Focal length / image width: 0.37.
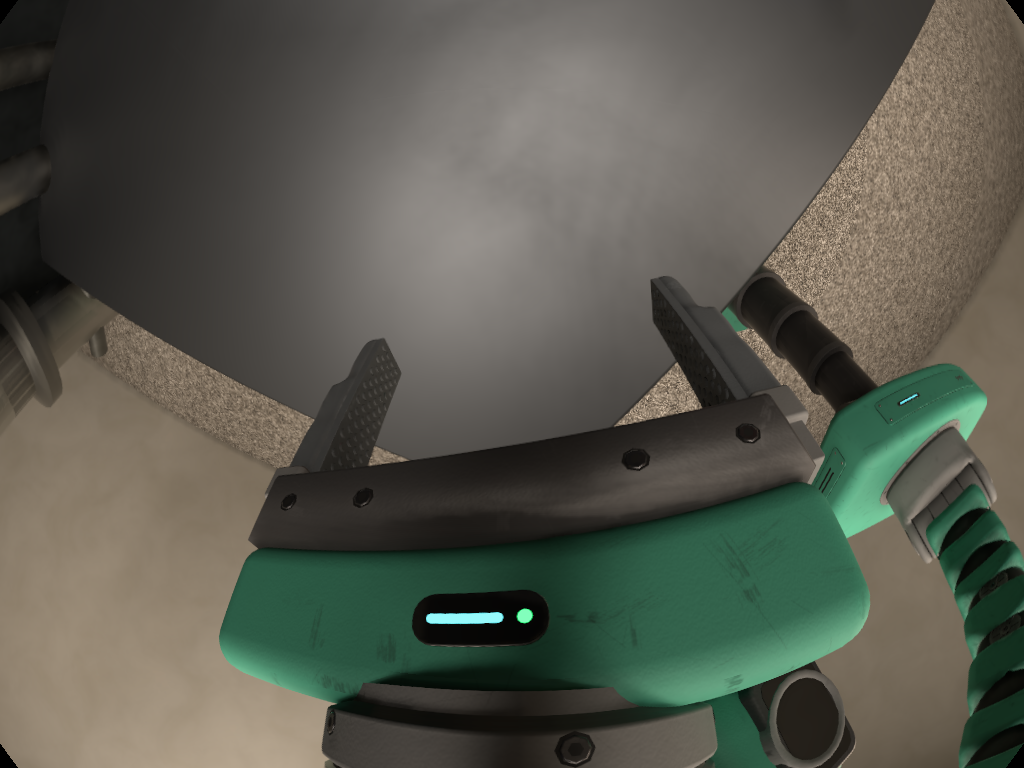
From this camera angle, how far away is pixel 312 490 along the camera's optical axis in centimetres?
7.1

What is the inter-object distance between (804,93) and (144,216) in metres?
0.79

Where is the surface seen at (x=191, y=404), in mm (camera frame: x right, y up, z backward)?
(-1864, -119, -1636)

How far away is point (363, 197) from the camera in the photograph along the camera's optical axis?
315 millimetres

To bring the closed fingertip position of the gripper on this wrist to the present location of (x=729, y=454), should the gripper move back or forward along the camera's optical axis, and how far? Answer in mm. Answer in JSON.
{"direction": "back", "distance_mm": 97}

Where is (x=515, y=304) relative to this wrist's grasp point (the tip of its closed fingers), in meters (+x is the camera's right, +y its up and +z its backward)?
(0.002, 0.060, -0.240)

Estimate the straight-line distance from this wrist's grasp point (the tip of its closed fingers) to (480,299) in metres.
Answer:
0.25

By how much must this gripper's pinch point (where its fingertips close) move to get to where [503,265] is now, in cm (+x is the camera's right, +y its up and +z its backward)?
(-1.1, 9.5, -21.3)

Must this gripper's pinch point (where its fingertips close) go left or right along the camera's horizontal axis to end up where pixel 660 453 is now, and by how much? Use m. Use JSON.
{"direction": "right", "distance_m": 0.022}

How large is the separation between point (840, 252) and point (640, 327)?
60.09 inches

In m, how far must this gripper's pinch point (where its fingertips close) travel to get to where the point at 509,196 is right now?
0.23

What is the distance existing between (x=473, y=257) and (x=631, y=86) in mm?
227

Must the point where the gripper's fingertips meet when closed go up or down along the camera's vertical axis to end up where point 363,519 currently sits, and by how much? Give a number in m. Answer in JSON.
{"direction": "down", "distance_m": 0.048}

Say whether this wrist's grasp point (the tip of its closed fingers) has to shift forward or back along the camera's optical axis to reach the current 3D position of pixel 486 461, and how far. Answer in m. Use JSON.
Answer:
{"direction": "back", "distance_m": 0.084}

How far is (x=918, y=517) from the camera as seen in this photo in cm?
27.5

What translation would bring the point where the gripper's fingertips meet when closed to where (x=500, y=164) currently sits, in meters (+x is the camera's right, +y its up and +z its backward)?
(-0.012, 0.175, -0.150)

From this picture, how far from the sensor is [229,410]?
5.435ft

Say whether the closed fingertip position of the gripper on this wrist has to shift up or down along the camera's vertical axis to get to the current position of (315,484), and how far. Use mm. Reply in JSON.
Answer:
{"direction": "down", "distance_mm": 45}

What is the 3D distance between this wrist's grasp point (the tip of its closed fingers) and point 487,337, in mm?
268

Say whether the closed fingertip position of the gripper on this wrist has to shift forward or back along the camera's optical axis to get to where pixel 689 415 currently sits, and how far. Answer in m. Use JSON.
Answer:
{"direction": "back", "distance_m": 0.088}
